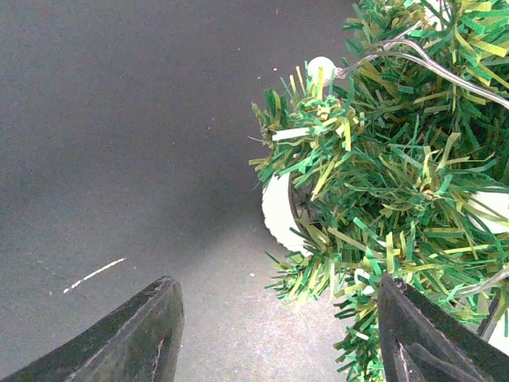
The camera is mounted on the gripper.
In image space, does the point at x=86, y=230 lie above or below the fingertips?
The point at x=86, y=230 appears above the fingertips in the shot.
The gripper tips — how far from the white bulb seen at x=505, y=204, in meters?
The gap is 0.06 meters.
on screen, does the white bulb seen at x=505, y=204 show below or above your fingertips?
In the photo, the white bulb seen at x=505, y=204 is above the fingertips.
